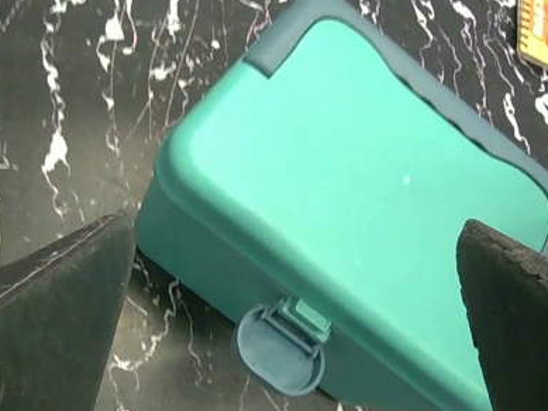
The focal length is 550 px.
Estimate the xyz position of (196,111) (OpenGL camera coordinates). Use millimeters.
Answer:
(-35, 43, -254)

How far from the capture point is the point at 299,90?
273mm

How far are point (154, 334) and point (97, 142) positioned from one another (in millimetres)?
137

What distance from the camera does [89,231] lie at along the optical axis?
131 millimetres

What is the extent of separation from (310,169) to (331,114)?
0.111ft

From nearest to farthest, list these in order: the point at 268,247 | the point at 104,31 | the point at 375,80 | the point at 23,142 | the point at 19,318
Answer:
the point at 19,318
the point at 268,247
the point at 375,80
the point at 23,142
the point at 104,31

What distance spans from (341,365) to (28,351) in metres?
0.238

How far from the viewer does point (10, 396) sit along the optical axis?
0.093 metres

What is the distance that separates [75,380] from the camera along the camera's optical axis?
0.118m

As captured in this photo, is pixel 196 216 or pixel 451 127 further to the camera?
pixel 451 127

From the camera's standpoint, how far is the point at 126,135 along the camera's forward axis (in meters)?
0.398

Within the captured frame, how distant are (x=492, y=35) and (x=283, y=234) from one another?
445mm

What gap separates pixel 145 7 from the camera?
17.13 inches

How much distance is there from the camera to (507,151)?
31.3cm

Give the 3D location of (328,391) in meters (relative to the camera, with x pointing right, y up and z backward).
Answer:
(0.037, -0.124, -0.379)

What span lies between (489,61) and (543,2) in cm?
12.7

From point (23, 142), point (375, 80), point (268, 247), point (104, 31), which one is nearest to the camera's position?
point (268, 247)

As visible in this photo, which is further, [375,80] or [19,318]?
[375,80]

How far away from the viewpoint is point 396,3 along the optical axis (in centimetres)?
53.7

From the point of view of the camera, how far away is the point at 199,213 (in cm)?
25.6

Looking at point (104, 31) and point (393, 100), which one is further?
point (104, 31)

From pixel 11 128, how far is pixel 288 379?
0.810 ft

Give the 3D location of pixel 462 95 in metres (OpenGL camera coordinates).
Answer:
(0.187, 0.109, -0.531)
